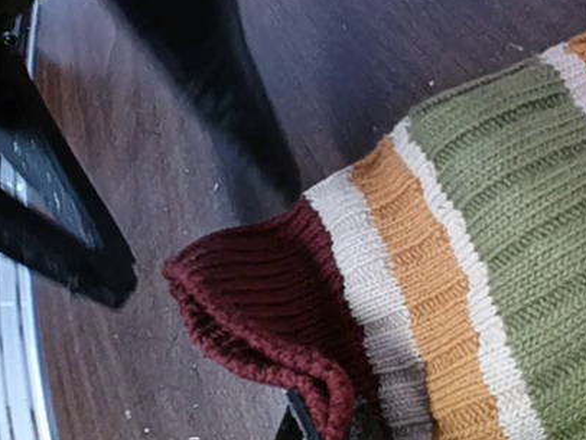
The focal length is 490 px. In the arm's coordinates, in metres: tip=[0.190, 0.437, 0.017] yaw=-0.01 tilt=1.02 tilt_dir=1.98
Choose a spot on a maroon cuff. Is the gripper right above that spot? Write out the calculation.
Maroon cuff: at (266, 297)
Spot straight below the gripper: (350, 411)
Offset right in the picture ≈ -0.006 m
Offset up in the picture ≈ 0.024 m
Picture right, in the arm's axes = (cos(yaw), sin(yaw)) = (cos(-0.01), sin(-0.01)) = (1.000, -0.010)
Picture up, in the arm's axes = (-sin(yaw), cos(yaw)) = (0.010, 1.000)
Move = offset right × picture right + offset up × picture up = -0.006 × (1.000, -0.010) + 0.024 × (0.010, 1.000) = (-0.006, 0.024) m
Goal = tip + move = (0.190, 0.437) + (-0.006, 0.024) = (0.184, 0.461) m
Distance to move = √((-0.006)² + 0.024²) = 0.025 m
Lined up (within 0.02 m)? 0.025 ≥ 0.02, so no
